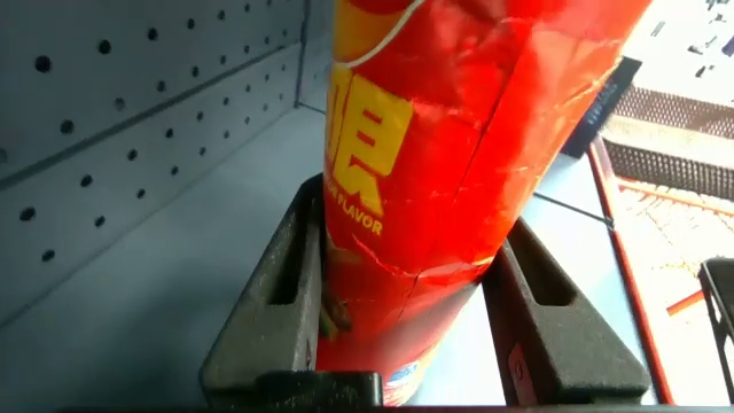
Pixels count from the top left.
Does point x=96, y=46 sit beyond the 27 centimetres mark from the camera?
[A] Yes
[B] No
[B] No
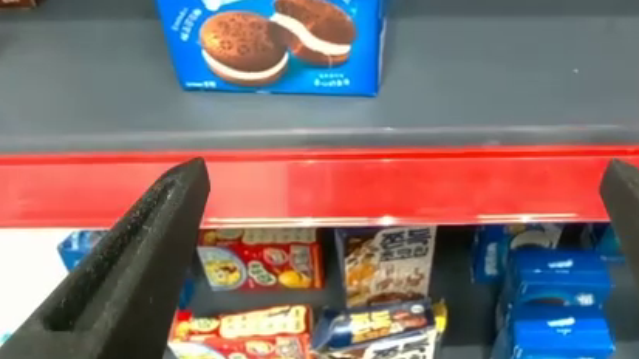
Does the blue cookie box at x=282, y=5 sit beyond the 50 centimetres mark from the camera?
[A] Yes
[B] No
[B] No
